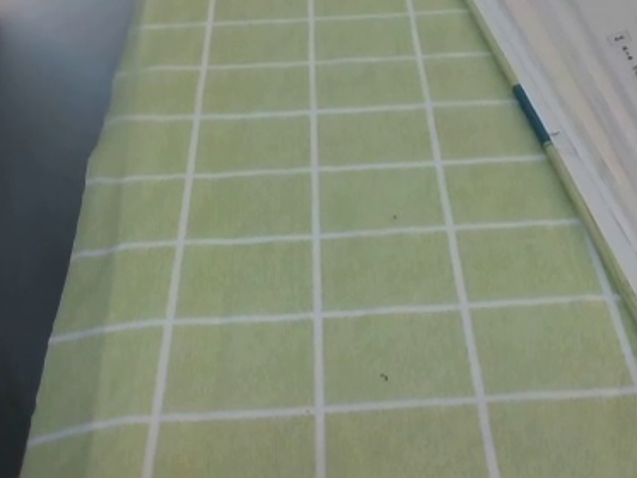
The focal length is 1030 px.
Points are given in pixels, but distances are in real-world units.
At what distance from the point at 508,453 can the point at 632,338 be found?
6.3cm

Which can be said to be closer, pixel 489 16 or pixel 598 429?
pixel 598 429

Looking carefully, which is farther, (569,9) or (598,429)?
(569,9)

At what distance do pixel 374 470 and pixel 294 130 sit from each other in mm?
178

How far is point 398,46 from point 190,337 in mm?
202

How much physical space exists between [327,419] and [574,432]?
0.07 m

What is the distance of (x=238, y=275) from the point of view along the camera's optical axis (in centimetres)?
36.4

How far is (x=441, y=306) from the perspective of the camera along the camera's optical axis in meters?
0.35

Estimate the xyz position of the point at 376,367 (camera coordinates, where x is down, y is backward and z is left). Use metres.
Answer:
(0.041, -0.327, -0.018)

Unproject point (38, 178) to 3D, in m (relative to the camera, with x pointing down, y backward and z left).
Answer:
(-0.040, -0.685, 0.181)

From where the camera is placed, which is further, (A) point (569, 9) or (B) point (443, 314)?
(A) point (569, 9)

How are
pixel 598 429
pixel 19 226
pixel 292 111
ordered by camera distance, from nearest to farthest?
pixel 598 429 → pixel 292 111 → pixel 19 226

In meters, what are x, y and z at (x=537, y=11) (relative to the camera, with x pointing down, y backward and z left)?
(-0.109, -0.487, -0.105)

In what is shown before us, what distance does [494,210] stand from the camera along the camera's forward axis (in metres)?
0.38

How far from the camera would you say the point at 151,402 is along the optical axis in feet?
1.06

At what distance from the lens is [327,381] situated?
0.32 meters

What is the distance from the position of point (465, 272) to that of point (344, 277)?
4.3 centimetres

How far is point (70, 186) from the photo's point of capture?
691 millimetres

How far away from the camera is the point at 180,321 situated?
34.8 cm

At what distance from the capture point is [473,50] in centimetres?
47.4

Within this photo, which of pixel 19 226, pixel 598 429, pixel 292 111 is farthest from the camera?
pixel 19 226

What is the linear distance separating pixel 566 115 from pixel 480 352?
13.8 cm

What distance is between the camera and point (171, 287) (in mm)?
361
